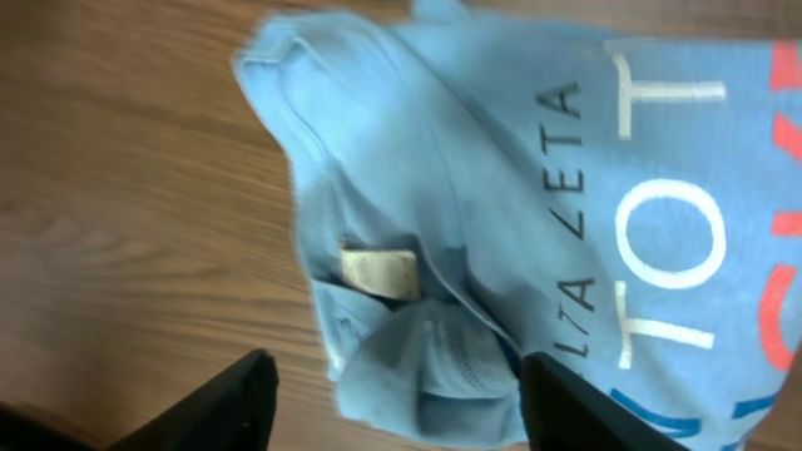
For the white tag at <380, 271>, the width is 2 cm.
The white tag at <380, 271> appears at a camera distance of 19 cm.
